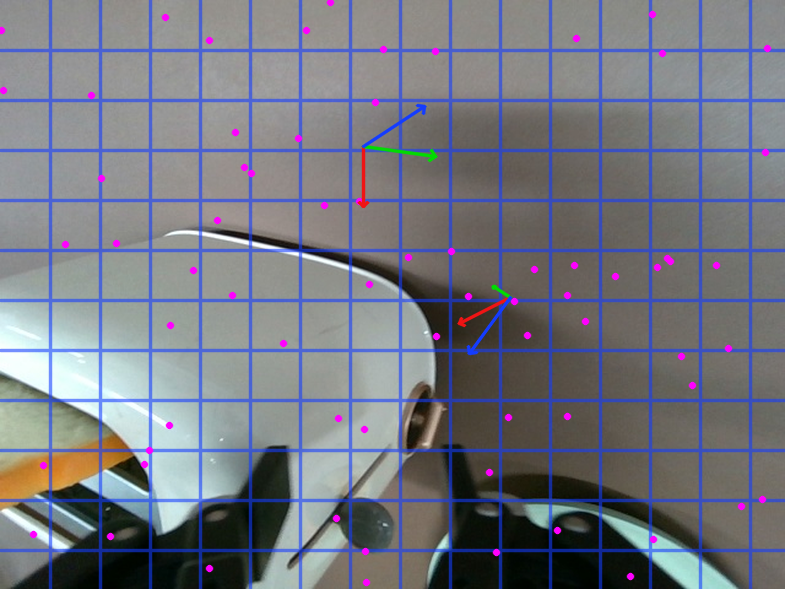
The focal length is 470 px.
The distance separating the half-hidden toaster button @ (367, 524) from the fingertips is 0.050 m.
